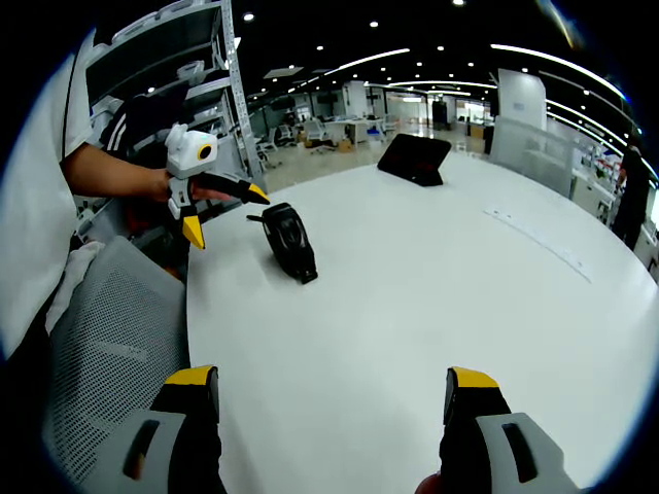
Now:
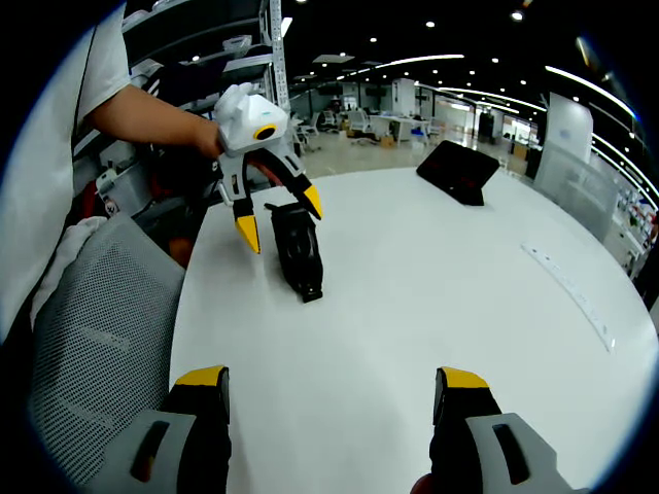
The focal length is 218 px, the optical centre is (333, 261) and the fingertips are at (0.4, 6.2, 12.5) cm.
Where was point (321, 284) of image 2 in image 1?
[315, 267]
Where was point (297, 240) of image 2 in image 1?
[290, 230]
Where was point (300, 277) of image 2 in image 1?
[296, 264]
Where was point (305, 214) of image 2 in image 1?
[290, 210]
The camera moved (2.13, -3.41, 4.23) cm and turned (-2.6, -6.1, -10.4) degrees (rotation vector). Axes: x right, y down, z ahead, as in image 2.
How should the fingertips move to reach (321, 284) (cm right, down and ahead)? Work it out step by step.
Same point in image 1: (315, 267)
Lens distortion: small
With the camera's turn undone = (315, 267) rotated by (2.6, 6.1, 10.4) degrees = (338, 256)
Disparity in y = 256 - 284 = -28 px
Pixels from centre = 256 - 261 = -5 px
Depth = (focal length * move down - pixels from centre * move ahead) / disparity = (218 * (-3.41) - (-5) * 4.23) / (-28) = (-743.38 - (-21.15)) / (-28) = -722.23 / (-28) = 25.8 cm
Right of the camera = (x - centre x) * depth / focal length = (321 - 333) * 25.8 / 218 = -1.4 cm
Down from the camera = (y - centre y) * depth / focal length = (284 - 261) * 25.8 / 218 = 2.7 cm
Offset = (right, down, depth) - fingertips = (-1.4, 2.7, 25.8) - (0.4, 6.2, 12.5) = (-1.8, -3.5, 13.3) cm
Between the fingers? no
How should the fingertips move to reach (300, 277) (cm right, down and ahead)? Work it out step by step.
Same point in image 1: (296, 264)
Lens distortion: small
With the camera's turn undone = (296, 264) rotated by (2.6, 6.1, 10.4) degrees = (320, 250)
Disparity in y = 250 - 277 = -27 px
Pixels from centre = 250 - 261 = -11 px
Depth = (focal length * move down - pixels from centre * move ahead) / disparity = (218 * (-3.41) - (-11) * 4.23) / (-27) = (-743.38 - (-46.53)) / (-27) = -696.85 / (-27) = 25.8 cm
Right of the camera = (x - centre x) * depth / focal length = (300 - 333) * 25.8 / 218 = -3.9 cm
Down from the camera = (y - centre y) * depth / focal length = (277 - 261) * 25.8 / 218 = 1.9 cm
Offset = (right, down, depth) - fingertips = (-3.9, 1.9, 25.8) - (0.4, 6.2, 12.5) = (-4.3, -4.3, 13.3) cm
Between the fingers? no
